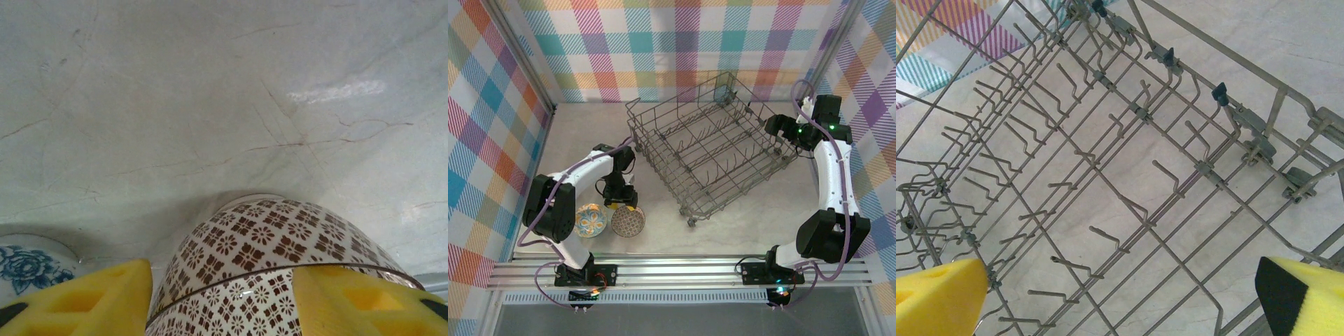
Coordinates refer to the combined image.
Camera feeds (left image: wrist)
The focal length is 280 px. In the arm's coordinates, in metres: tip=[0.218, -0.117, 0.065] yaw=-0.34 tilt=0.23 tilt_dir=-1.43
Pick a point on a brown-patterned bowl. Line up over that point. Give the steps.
Brown-patterned bowl: pixel (258, 241)
Going straight down, the gripper lands at: (209, 178)
Gap right in the picture ≈ 0.012 m
Gap up in the picture ≈ 0.015 m (measured in the arm's xy plane; from this camera angle, the point appears below the landing spot)
Picture right, in the arm's axes = (cos(yaw), sin(yaw)) = (cos(-0.34), sin(-0.34)) = (0.943, -0.333)
Picture up, in the arm's axes = (-sin(yaw), cos(yaw)) = (0.333, 0.943)
Move = gap right · picture right + gap up · picture up = 0.012 · (0.943, -0.333) + 0.015 · (0.333, 0.943) = (0.016, 0.010) m
New position = tip + move = (0.218, -0.117) + (0.016, 0.010) = (0.234, -0.107) m
Distance to move = √(0.016² + 0.010²) = 0.019 m
Lined up before the move (within 0.02 m)? 0.019 < 0.02, so yes
